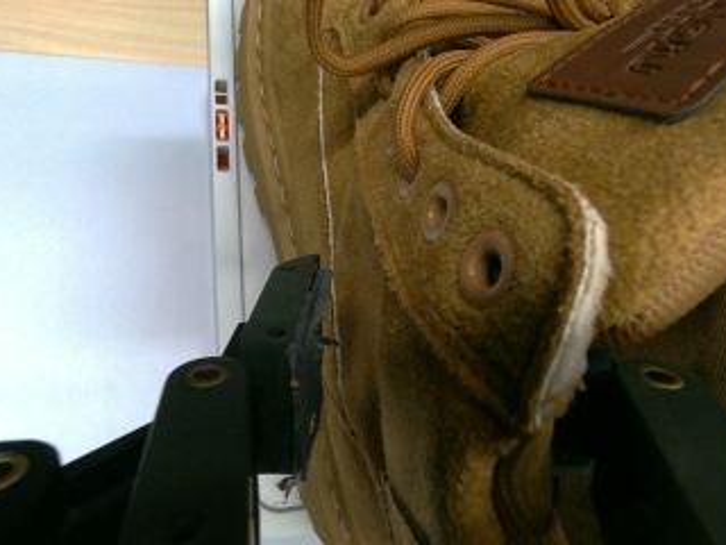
Along the camera's viewing axis, the surface at (46, 164) is 32.5 cm out.
Along the camera's viewing axis, the surface at (702, 409) is 6.5 cm out.
Along the camera's viewing axis, the surface at (200, 223) is 35.0 cm out.
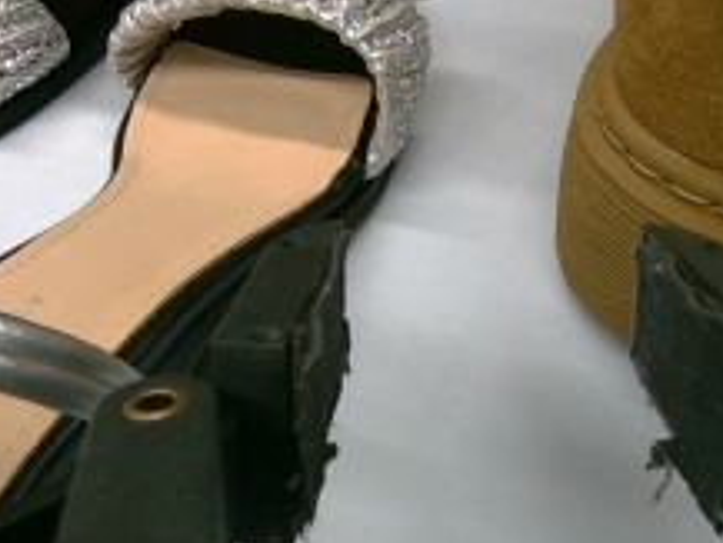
Along the camera's viewing axis, the surface at (98, 364) is 10.1 cm out.
Along the camera's viewing axis, the surface at (208, 64) is 22.3 cm out.
Along the camera's viewing axis, the surface at (174, 431) is 6.6 cm out.
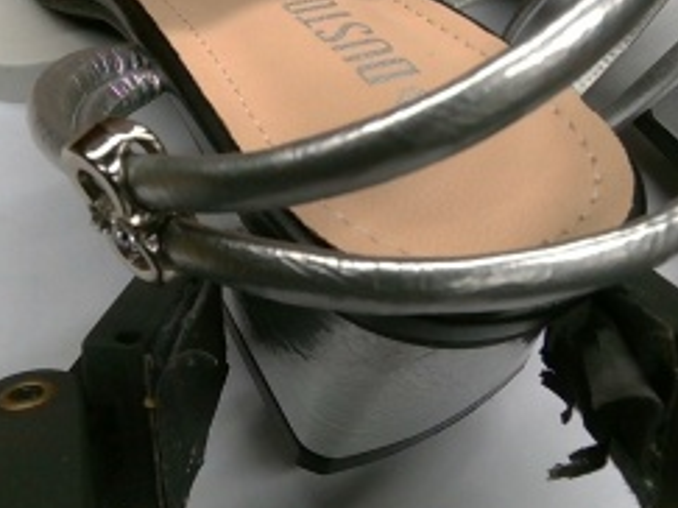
Along the camera's viewing axis, the surface at (417, 420) is 8.7 cm out.
Along the camera's viewing axis, the surface at (389, 506) is 11.6 cm out.
Along the camera's viewing axis, the surface at (12, 213) is 13.5 cm out.
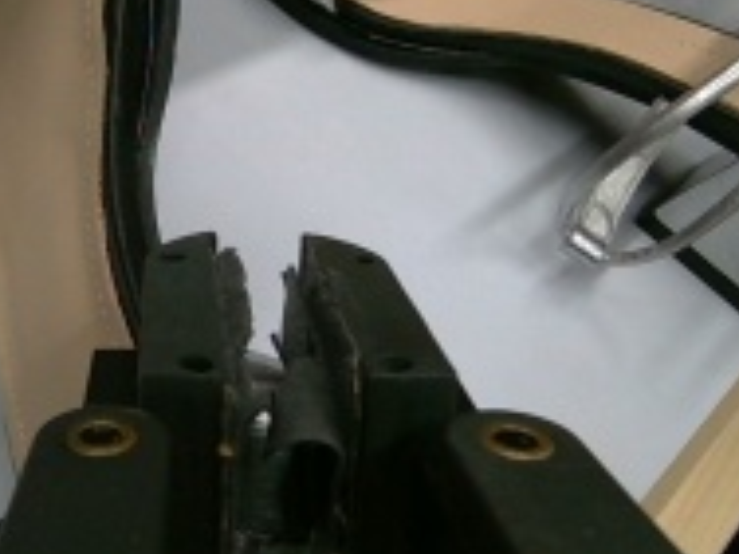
Along the camera's viewing axis, the surface at (147, 111) is 13.8 cm out.
Along the camera's viewing axis, the surface at (398, 324) is 9.2 cm out.
Along the camera's viewing axis, the surface at (88, 257) is 14.4 cm out.
